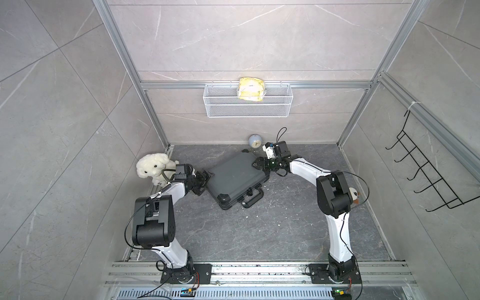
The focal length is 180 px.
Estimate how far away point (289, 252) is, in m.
0.807
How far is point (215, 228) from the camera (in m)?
0.878
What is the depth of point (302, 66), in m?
0.878
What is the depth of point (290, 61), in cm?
86.4
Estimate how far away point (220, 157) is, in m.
1.163
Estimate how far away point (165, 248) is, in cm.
51.2
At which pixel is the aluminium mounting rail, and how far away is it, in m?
(122, 273), 0.765 m
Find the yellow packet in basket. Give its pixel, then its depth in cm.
(250, 89), 87.7 cm
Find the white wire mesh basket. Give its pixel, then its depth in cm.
(218, 102), 90.6 cm
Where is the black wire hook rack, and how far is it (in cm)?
(405, 153), 75.6 cm
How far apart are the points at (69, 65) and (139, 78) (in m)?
0.346
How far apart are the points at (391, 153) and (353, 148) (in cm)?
29.8
